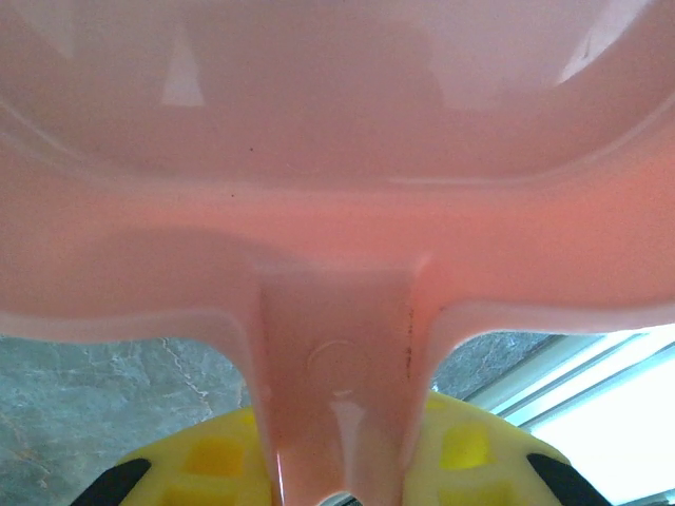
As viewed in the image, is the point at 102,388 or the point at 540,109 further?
the point at 102,388

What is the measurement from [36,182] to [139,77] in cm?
2.4

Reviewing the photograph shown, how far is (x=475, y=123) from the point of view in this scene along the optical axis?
0.239ft

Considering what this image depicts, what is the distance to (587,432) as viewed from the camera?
0.276m

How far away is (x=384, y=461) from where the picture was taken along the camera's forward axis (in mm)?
69

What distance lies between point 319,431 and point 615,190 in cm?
6.3

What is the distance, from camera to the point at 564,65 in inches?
2.75

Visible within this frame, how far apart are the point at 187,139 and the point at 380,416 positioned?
5.7cm

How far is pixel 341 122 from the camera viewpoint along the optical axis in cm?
7.2

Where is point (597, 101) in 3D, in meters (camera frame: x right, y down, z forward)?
(0.046, -0.026, 0.071)

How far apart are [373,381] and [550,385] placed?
0.609 feet

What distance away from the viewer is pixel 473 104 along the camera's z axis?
72 millimetres

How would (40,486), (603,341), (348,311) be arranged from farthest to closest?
(40,486)
(603,341)
(348,311)

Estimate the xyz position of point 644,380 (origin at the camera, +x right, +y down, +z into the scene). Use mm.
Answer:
(168, 68, 221)

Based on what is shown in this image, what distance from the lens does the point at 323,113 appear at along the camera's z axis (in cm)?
7.1

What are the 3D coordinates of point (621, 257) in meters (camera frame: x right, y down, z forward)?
(0.042, 0.001, 0.060)

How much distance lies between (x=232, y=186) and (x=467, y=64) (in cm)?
4.5

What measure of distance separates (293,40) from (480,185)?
41 millimetres

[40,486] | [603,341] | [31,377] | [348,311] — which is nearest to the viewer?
[348,311]

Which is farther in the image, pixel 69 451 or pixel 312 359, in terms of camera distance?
pixel 69 451

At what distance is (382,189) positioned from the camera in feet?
0.240

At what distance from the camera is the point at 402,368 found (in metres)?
0.063

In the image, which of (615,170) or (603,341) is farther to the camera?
(603,341)
